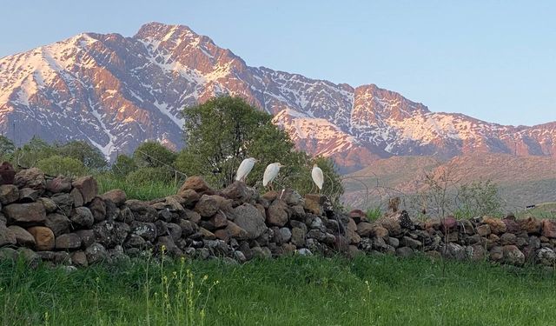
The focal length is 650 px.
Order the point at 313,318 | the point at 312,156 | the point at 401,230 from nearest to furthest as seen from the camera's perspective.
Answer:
the point at 313,318, the point at 401,230, the point at 312,156

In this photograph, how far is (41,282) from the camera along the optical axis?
5.88 metres

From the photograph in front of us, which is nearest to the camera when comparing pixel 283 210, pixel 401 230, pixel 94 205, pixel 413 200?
pixel 94 205

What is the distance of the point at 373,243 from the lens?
1066cm

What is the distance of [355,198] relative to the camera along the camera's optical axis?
15.4 metres

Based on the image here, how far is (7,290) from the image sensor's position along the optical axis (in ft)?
17.8

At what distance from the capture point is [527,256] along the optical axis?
12.1 meters

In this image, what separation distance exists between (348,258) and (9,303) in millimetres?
5351

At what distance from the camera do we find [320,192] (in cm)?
1173

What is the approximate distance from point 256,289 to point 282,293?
0.29 metres

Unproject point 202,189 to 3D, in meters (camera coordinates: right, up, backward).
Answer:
(-1.03, -0.37, -8.92)

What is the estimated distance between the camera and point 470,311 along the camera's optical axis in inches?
257

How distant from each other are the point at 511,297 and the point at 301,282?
2649mm

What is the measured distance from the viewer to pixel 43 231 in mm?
6562

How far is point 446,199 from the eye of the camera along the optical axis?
1185cm

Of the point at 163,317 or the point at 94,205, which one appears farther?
the point at 94,205

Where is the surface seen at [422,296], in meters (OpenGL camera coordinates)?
(1.65, -1.52, -7.43)

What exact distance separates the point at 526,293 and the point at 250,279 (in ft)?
13.5

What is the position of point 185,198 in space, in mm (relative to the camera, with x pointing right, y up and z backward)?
(-1214, -467, -8523)

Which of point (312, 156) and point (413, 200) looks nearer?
point (413, 200)

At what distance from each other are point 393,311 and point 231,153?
110 feet

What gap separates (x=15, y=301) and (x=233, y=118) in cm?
3597
